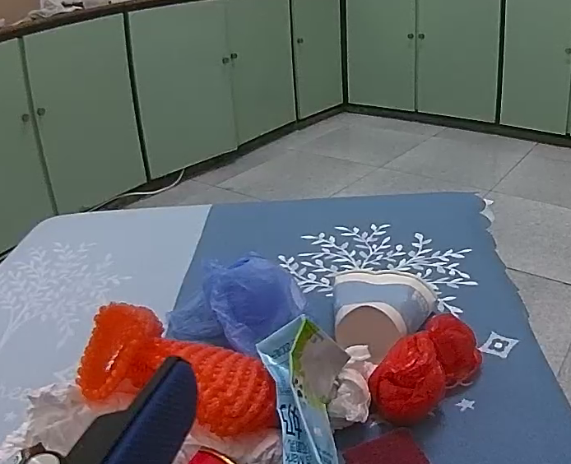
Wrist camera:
Work out how far the point at (280, 37) is from the camera's viewpoint. [feet] Round it. Just the number. Answer: 8
Can you tell if the light blue wrapper at (304, 435) is closer to the camera than the blue bag at (243, 294)? Answer: yes
Determine the distance from the paper cup at (379, 306) to the point at (341, 102). [feet] Round it. Just the number. Answer: 9
Camera distance of the paper cup at (379, 306) in feet? Round it. Just the number. Answer: 1
Check if the point at (341, 102) is closer to camera than the point at (300, 406). Answer: no
Tell which is farther away: the point at (337, 11) or the point at (541, 113). Answer: point at (337, 11)
Of the point at (173, 178) and the point at (154, 227), is the latter farther from the camera? Answer: no
